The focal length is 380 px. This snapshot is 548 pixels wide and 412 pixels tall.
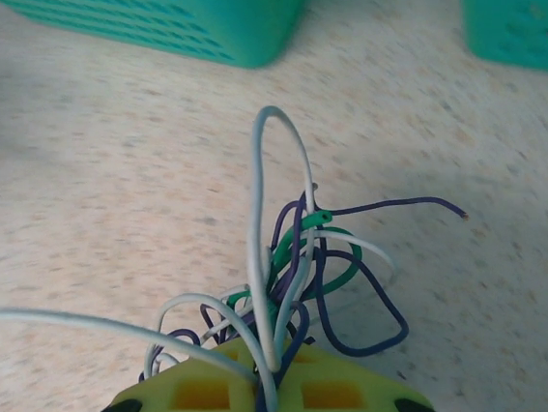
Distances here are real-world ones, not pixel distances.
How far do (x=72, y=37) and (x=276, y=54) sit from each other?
15.3 centimetres

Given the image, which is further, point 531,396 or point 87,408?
point 87,408

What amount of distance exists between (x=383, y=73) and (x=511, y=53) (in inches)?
2.09

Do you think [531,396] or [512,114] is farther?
[512,114]

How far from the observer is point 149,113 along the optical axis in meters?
0.218

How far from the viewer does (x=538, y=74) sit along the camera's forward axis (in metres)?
0.170

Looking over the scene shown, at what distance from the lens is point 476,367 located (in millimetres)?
142

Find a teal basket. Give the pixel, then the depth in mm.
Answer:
(191,20), 160 mm

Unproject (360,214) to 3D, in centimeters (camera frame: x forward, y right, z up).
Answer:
(17.1, 3.8, -0.4)

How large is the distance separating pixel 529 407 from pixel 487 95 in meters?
0.128

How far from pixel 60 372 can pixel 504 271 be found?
8.22 inches

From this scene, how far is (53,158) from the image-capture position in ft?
0.742

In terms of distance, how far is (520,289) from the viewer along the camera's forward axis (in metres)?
0.147

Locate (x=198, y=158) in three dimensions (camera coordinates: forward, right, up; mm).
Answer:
(201, -40, 25)

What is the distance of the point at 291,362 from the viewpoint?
7.4cm

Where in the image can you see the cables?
(311,257)

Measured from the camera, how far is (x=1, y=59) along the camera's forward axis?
26.7 cm

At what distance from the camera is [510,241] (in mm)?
153

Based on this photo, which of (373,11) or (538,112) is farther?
(373,11)
